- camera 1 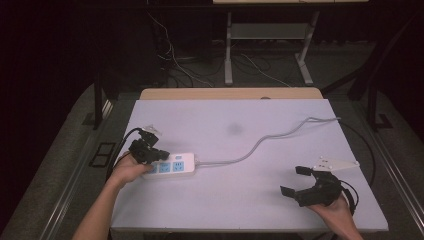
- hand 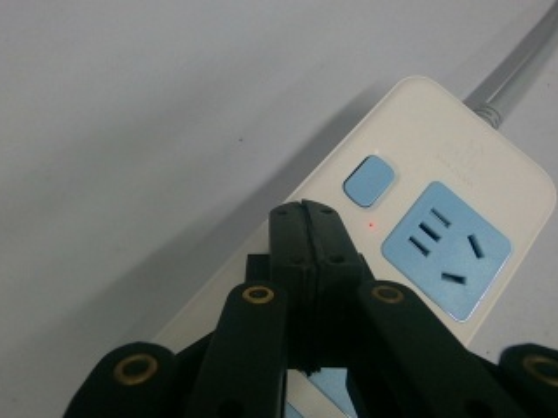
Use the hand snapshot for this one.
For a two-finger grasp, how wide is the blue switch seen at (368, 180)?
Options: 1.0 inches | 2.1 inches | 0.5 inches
0.5 inches
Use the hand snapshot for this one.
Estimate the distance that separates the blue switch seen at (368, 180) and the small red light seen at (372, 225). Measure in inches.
0.6 inches
